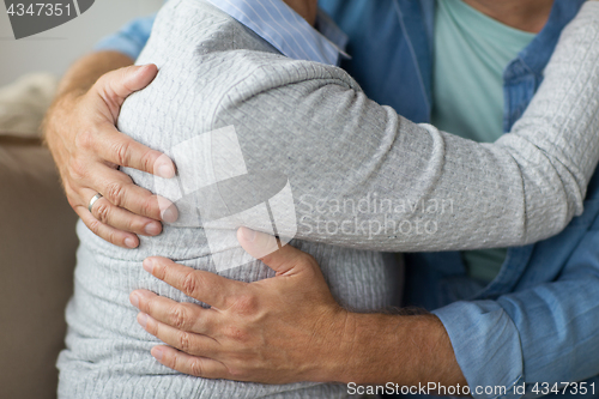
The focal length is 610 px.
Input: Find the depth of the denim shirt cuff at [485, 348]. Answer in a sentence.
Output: It's 57.3 centimetres away.
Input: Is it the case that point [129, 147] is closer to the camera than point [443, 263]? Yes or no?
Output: yes
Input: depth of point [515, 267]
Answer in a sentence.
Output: It's roughly 71.0 centimetres from the lens.
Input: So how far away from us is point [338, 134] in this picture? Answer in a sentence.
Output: It's 46.1 centimetres away.
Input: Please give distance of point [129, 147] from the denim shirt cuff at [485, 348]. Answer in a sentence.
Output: My estimate is 36.9 centimetres.
